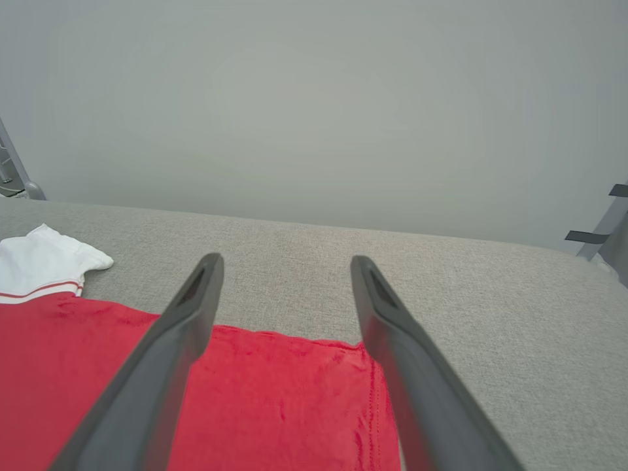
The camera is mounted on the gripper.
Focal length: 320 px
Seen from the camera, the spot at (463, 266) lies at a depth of 14.2 inches.
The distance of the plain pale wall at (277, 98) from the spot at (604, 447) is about 19.8 inches.
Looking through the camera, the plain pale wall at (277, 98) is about 19.2 inches away.
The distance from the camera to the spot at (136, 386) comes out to 2.3 inches.
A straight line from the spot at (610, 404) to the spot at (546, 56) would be 15.8 inches long.
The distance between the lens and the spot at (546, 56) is 16.9 inches.
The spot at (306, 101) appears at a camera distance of 19.2 inches.
